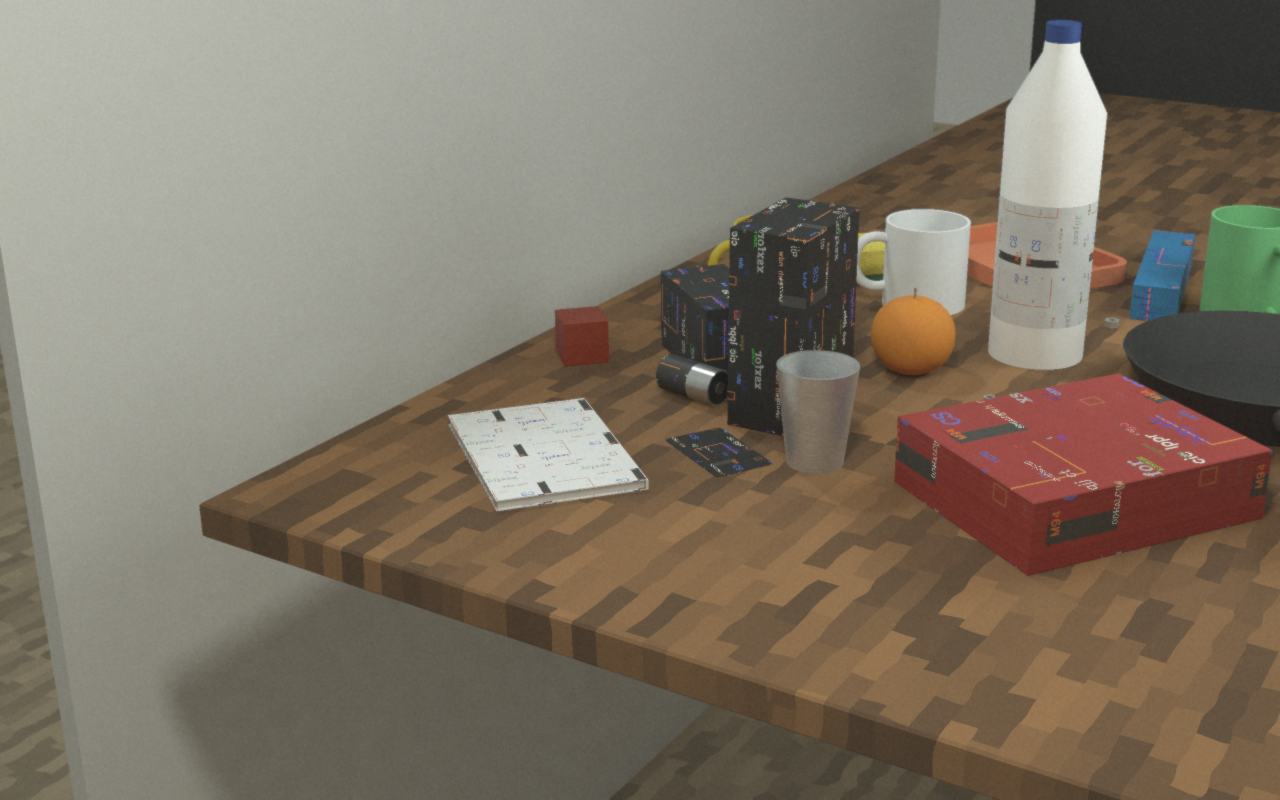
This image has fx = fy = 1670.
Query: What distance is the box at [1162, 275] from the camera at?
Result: 169 centimeters
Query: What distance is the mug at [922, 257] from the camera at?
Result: 166 centimeters
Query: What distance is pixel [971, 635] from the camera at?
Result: 110 centimeters
